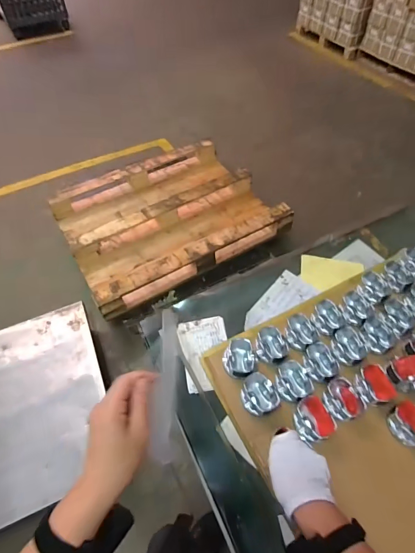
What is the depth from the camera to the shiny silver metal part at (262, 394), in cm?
61.7
